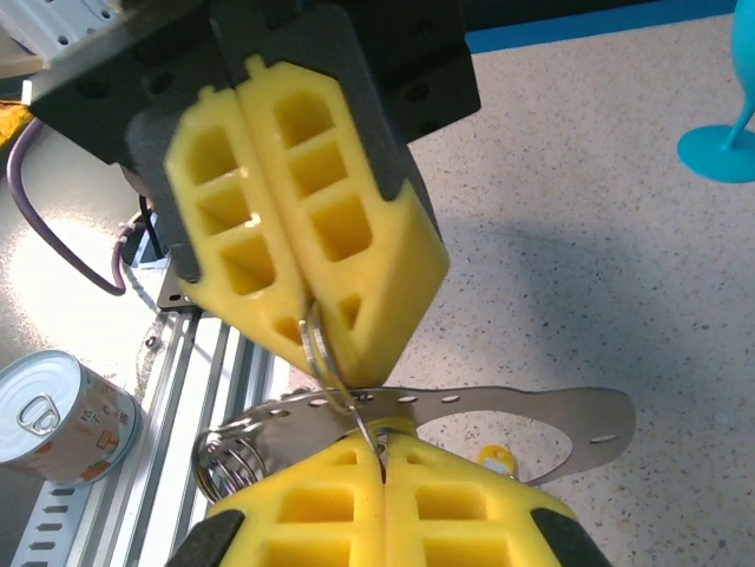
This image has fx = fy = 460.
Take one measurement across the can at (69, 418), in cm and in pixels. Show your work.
Actual size: about 8.7 cm
Edges: (69, 354), (69, 484)
Apparent size = 484 - 354 = 130 px
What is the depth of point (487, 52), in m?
0.555
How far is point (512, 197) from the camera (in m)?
0.411
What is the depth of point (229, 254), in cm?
9.2
